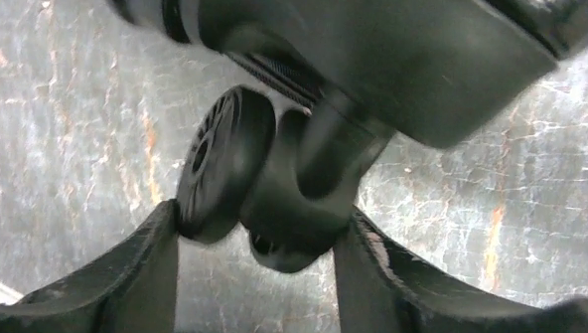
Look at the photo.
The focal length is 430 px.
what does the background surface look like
It's a worn grey surface with pale specks and some rusty-orange streaks.
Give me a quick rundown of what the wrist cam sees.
Two dark gripper fingers reach up from the bottom edge, on either side of a black twin-wheel caster. The caster is attached to a thick black arm coming in from the top. Behind it is a worn grey surface with pale specks and a few rusty-orange marks.
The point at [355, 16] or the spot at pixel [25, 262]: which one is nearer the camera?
the point at [355, 16]
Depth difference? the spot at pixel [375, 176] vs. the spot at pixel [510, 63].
about 22.9 centimeters
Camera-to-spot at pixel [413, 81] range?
about 8.3 centimeters
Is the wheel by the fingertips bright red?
No, it's black.
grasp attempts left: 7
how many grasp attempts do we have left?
7 attempts
